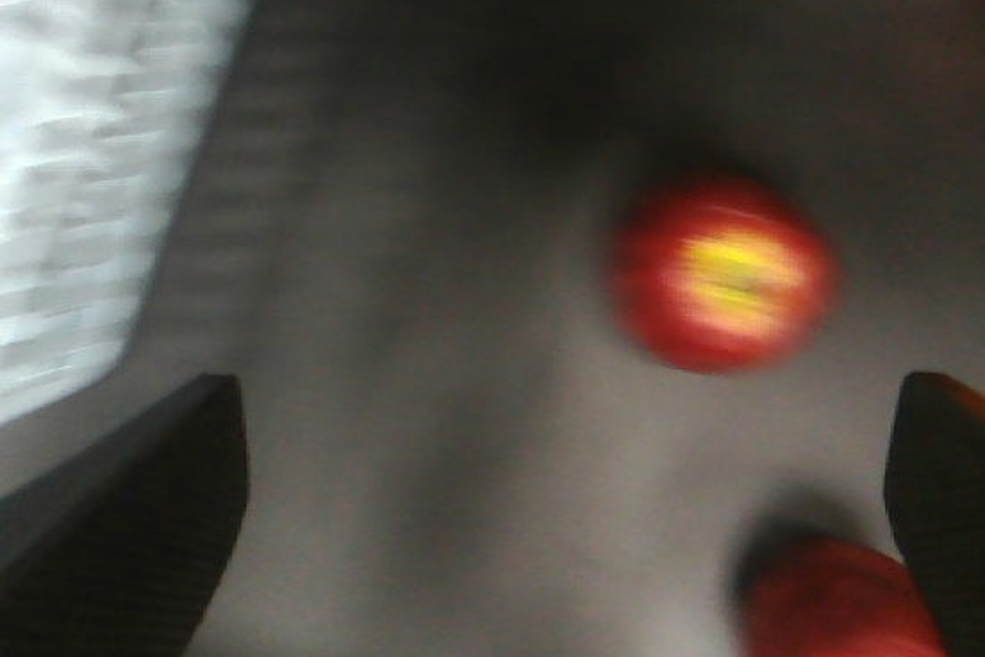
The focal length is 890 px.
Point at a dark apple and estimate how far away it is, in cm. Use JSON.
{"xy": [723, 274], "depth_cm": 30.1}
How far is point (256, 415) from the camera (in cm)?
35.4
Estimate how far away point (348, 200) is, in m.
0.36
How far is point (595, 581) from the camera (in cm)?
36.0
